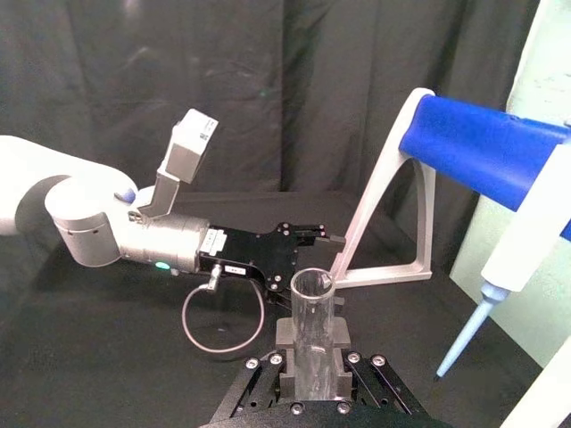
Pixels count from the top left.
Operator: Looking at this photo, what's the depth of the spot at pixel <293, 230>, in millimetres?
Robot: Maybe 387 mm.
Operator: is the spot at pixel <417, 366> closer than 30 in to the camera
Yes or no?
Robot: yes
